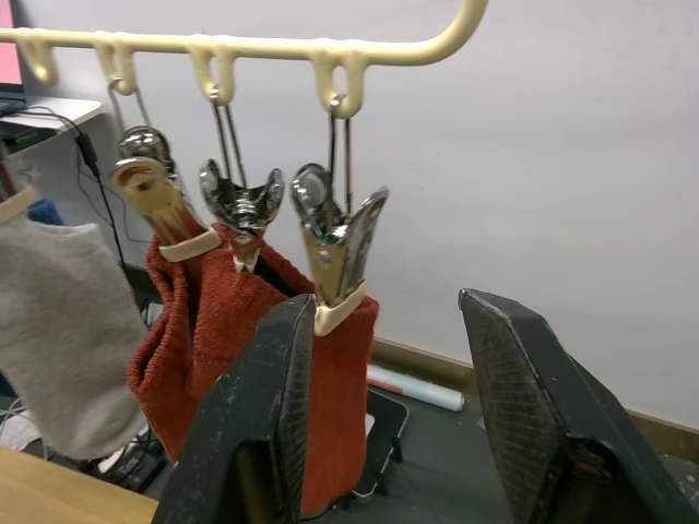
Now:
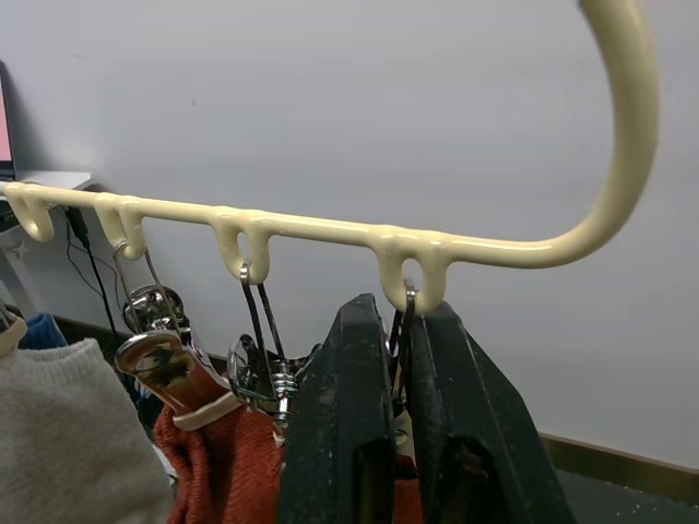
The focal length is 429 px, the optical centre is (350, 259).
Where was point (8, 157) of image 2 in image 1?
[18, 80]
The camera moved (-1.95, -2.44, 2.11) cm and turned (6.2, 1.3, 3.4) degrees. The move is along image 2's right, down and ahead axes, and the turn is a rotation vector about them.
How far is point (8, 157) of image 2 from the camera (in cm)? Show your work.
Same point in image 1: (18, 80)
Lens distortion: too large to triangulate
Depth ≈ 89.8 cm
